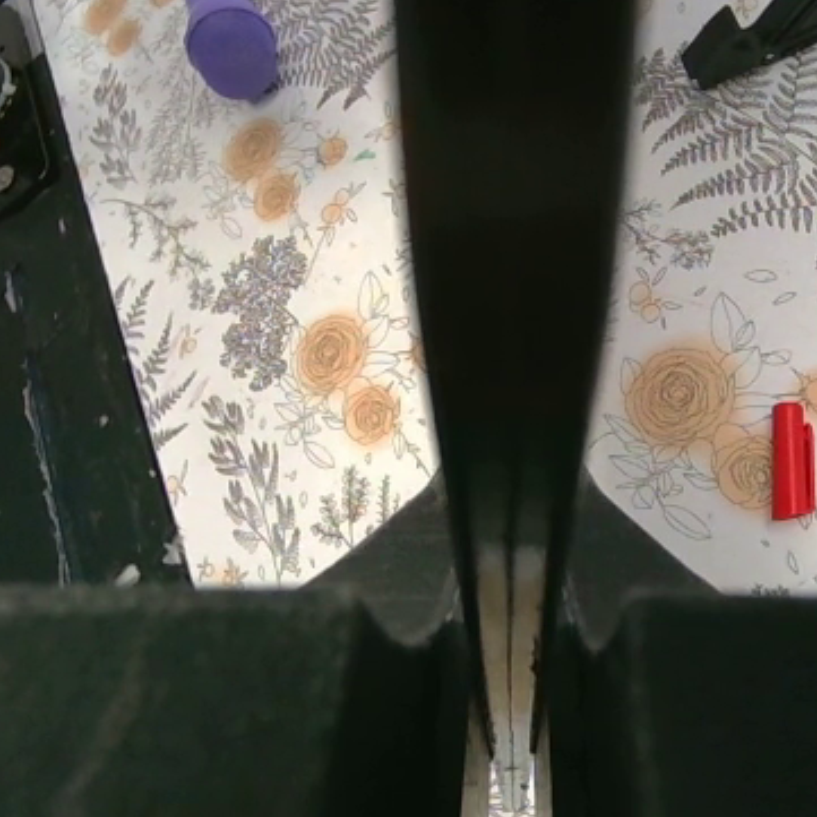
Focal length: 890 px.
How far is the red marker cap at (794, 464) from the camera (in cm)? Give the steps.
Actual span ≈ 4.0 cm
Edges: (794, 403), (794, 517)
Span in the image = 517 - 403 = 114 px
Distance from the camera = focal length * actual span / span in the image = 890 * 4.0 / 114 = 31.2 cm
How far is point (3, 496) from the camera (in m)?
0.482
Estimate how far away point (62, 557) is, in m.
0.447
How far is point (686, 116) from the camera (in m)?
0.390
